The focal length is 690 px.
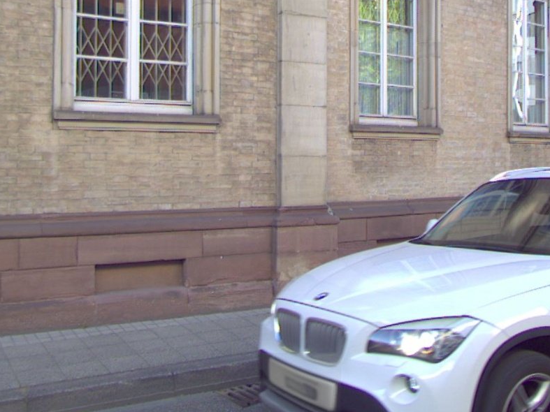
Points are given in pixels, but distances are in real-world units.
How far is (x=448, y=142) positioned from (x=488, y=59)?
136 centimetres

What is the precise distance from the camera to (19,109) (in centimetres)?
580

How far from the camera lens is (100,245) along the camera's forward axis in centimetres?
613

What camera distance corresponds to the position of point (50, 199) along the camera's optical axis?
5.97 meters

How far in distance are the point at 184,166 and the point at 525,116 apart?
6.16 m

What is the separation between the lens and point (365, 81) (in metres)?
8.44

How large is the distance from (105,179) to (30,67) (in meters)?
1.13

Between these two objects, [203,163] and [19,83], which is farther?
[203,163]

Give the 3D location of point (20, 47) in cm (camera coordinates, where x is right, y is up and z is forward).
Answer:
(-215, 129, 577)

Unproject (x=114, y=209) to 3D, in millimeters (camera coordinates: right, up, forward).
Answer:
(-1435, -24, 6210)

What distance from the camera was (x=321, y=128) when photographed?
751 cm

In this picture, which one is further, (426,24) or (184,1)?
(426,24)

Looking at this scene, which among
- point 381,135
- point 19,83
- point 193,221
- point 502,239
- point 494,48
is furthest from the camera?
point 494,48

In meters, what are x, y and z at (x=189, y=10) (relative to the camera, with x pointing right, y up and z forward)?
(-0.85, 1.85, 6.65)

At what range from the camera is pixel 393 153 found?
27.2 ft

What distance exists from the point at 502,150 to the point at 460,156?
3.22ft

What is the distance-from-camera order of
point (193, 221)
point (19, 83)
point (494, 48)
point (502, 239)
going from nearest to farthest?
1. point (502, 239)
2. point (19, 83)
3. point (193, 221)
4. point (494, 48)

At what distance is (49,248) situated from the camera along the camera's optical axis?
19.6 ft

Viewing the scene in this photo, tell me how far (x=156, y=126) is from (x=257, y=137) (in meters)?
1.04

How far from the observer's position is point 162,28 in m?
8.29

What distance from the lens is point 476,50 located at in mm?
9157

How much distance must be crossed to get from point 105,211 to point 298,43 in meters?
2.48

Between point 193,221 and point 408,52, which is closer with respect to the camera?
point 193,221
